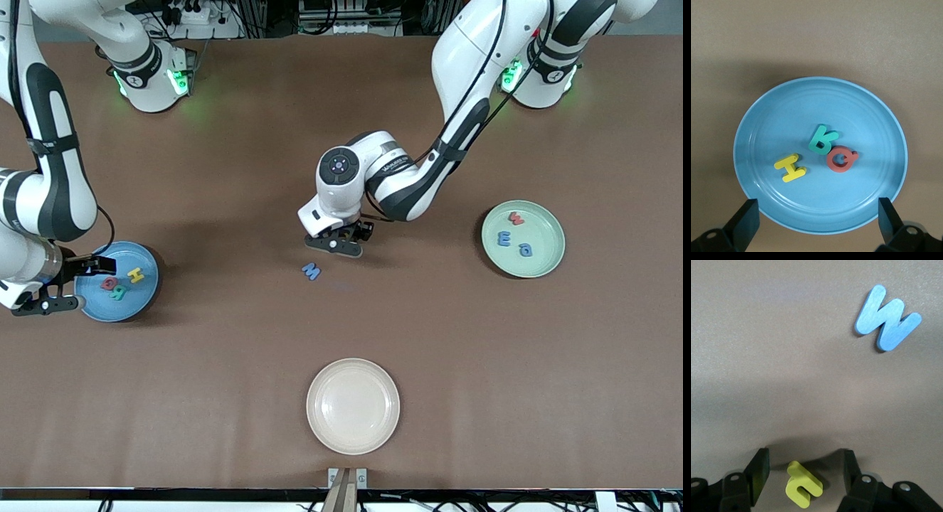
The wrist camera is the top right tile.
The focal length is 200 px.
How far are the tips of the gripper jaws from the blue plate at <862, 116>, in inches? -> About 4.2 in.
